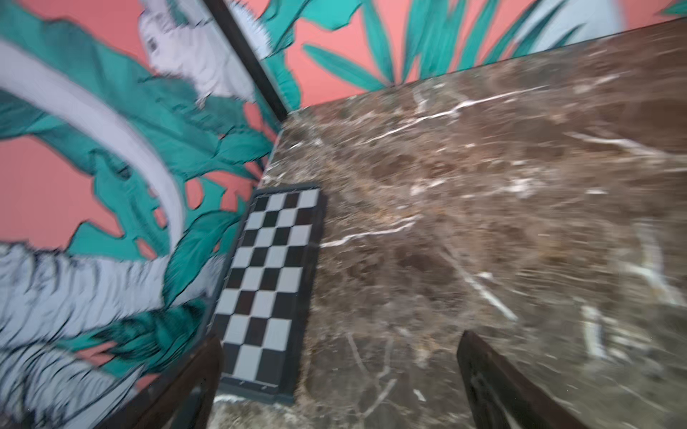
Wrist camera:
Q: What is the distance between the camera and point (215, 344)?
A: The camera is 9.0 cm from point (215, 344).
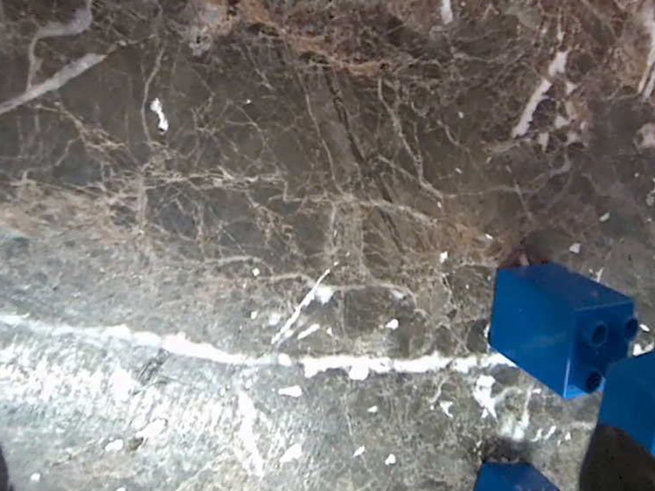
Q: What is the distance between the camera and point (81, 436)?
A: The camera is 19.0 cm from point (81, 436).
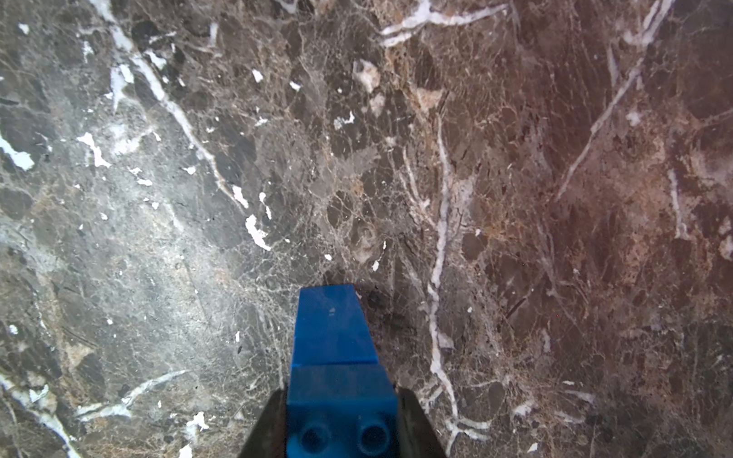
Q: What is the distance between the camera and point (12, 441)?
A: The camera is 16.4 cm from point (12, 441).
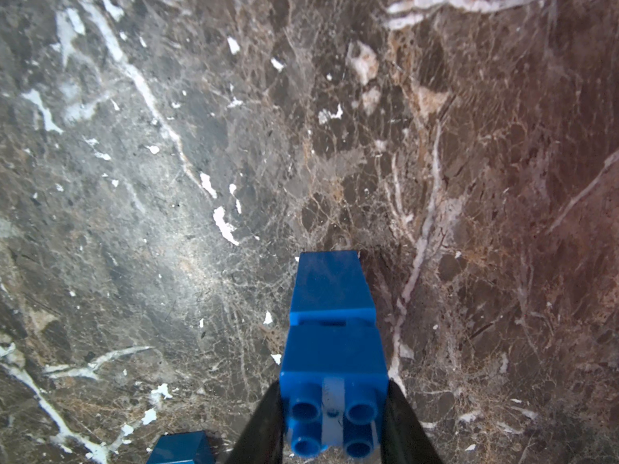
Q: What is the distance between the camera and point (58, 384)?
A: The camera is 18.6 cm from point (58, 384).
